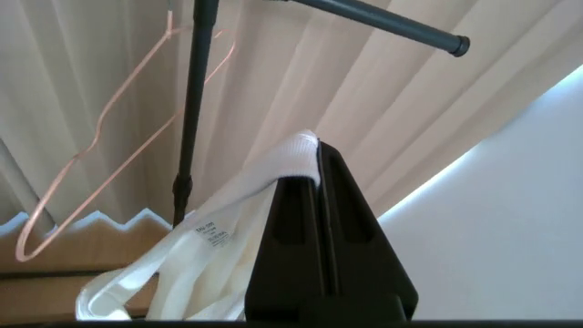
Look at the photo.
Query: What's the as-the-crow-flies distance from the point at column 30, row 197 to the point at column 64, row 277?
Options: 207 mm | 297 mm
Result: 297 mm
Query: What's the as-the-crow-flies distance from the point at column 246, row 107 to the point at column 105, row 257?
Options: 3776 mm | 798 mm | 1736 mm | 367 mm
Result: 798 mm
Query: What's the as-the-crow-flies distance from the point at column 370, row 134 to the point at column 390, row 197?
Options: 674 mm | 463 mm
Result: 463 mm
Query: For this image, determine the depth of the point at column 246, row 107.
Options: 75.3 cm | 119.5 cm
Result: 75.3 cm
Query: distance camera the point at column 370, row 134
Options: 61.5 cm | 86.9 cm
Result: 86.9 cm
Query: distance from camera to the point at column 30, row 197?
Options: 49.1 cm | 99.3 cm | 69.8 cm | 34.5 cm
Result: 99.3 cm
